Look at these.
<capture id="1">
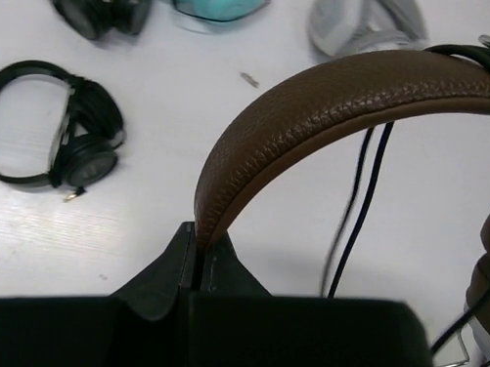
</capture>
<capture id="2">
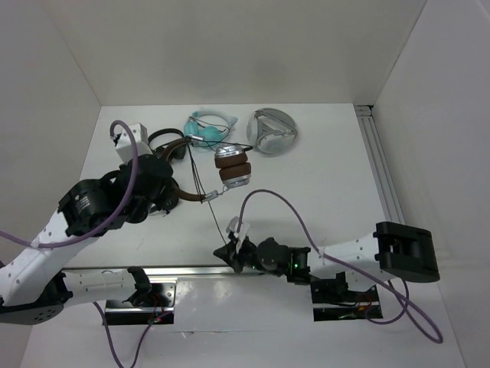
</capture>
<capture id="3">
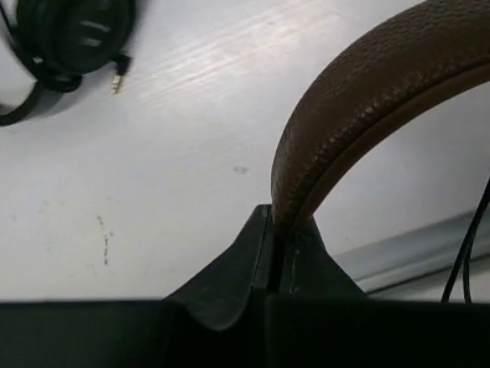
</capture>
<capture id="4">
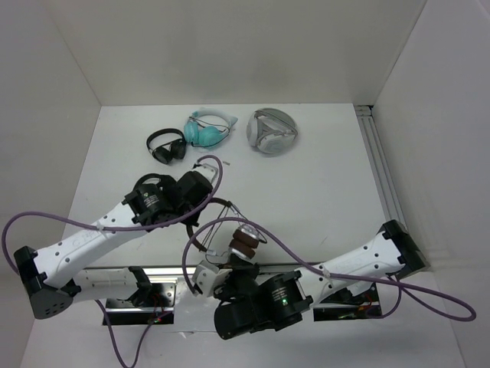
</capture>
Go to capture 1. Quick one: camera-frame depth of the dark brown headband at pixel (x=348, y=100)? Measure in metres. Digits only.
0.096

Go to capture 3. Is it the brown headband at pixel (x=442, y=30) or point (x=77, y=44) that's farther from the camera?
point (x=77, y=44)

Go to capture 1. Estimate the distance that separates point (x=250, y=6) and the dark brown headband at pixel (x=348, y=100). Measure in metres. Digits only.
0.500

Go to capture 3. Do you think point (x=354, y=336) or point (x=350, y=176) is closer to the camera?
point (x=354, y=336)

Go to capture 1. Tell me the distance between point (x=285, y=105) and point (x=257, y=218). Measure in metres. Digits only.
0.429

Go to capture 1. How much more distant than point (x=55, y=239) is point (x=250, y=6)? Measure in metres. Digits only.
0.107

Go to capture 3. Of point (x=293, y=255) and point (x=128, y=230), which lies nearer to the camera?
point (x=293, y=255)

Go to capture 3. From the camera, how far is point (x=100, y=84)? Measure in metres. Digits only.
0.348

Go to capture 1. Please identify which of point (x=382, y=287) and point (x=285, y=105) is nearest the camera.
point (x=285, y=105)

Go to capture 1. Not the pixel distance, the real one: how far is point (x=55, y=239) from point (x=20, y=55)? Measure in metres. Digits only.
0.233

